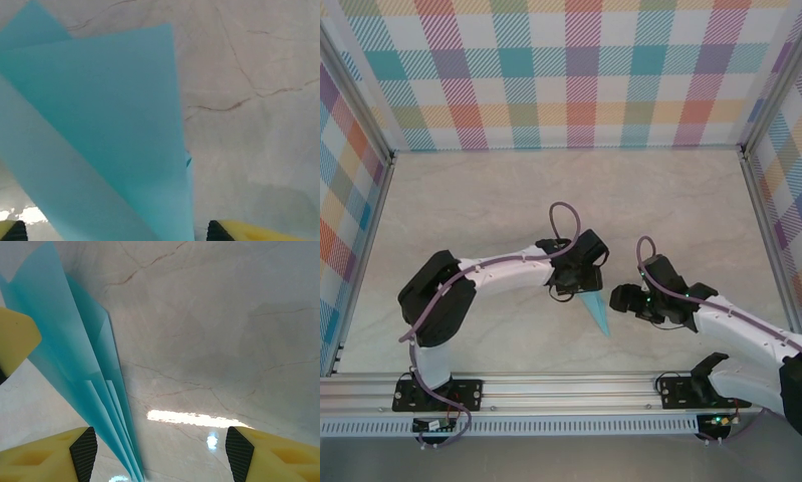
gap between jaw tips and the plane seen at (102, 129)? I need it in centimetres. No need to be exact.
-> 4 cm
